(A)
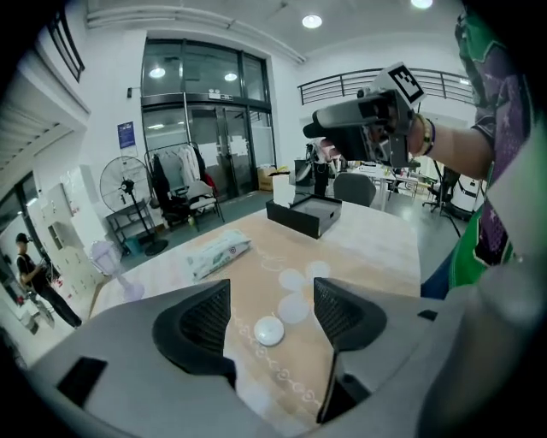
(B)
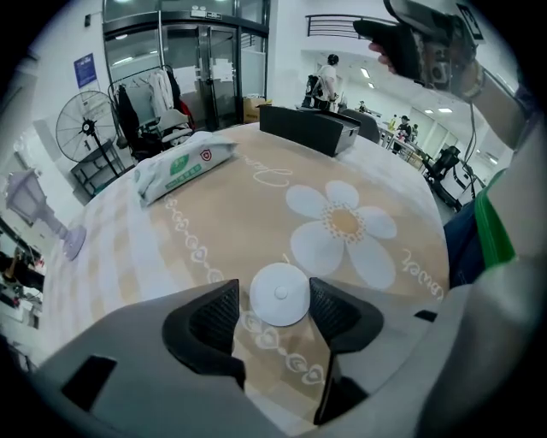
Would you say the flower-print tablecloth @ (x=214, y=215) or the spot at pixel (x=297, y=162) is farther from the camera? Of the pair the flower-print tablecloth @ (x=214, y=215) and the spot at pixel (x=297, y=162), the one farther out is the spot at pixel (x=297, y=162).
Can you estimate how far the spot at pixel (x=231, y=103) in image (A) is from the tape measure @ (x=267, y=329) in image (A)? The segment joining the tape measure @ (x=267, y=329) in image (A) and the spot at pixel (x=231, y=103) in image (A) has a length of 422 centimeters.
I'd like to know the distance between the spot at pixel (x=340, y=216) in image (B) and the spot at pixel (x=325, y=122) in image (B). The segment joining the spot at pixel (x=340, y=216) in image (B) and the spot at pixel (x=325, y=122) in image (B) has a length of 22 centimeters.
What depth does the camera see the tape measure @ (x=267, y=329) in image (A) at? Relative to the camera, the tape measure @ (x=267, y=329) in image (A) sits at a depth of 19 centimeters.
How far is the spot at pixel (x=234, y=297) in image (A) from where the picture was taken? The camera depth at the spot at pixel (x=234, y=297) in image (A) is 26 centimeters.
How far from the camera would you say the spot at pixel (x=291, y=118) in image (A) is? The spot at pixel (x=291, y=118) in image (A) lies at roughly 391 centimeters from the camera.
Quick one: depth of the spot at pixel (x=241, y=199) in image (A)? The spot at pixel (x=241, y=199) in image (A) appears at a camera distance of 350 centimeters.
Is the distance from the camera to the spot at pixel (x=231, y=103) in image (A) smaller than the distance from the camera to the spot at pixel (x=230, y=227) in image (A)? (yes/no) No
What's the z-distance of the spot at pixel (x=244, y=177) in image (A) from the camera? The z-distance from the camera to the spot at pixel (x=244, y=177) in image (A) is 370 centimeters.
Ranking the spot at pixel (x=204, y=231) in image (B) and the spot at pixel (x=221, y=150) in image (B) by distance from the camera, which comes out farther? As for the spot at pixel (x=204, y=231) in image (B) and the spot at pixel (x=221, y=150) in image (B), the farther away is the spot at pixel (x=221, y=150) in image (B).
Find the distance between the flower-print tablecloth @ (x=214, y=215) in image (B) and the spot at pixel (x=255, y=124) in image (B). Straight-line distance, the flower-print tablecloth @ (x=214, y=215) in image (B) to the spot at pixel (x=255, y=124) in image (B): 44 centimeters.
